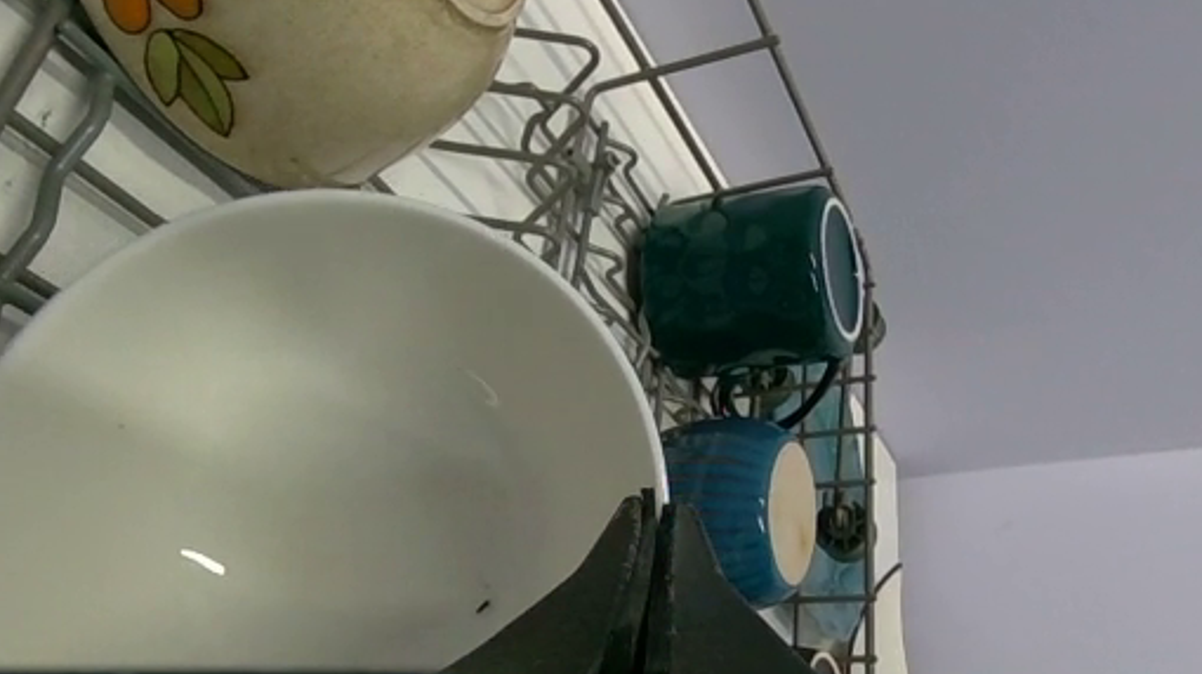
Before the grasp: does the dark mug seen at 753,279 fit within a 20 cm grip aperture?
A: Yes
B: No
A
What's farther from the viewpoint: the dark mug seen at 753,279 or the white bowl seen at 321,427?
A: the dark mug
B: the white bowl
A
